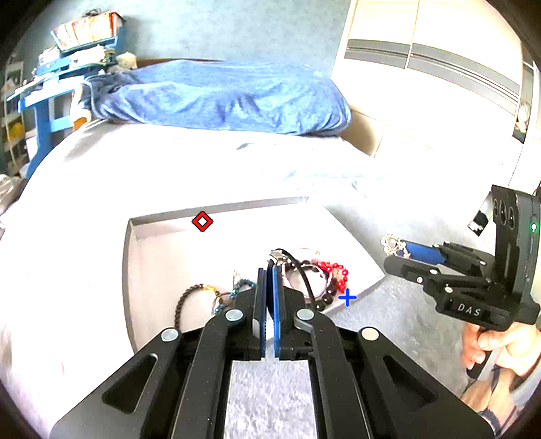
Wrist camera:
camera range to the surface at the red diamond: 11.2 inches
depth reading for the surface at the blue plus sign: 9.6 inches
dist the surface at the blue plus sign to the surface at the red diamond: 8.7 inches
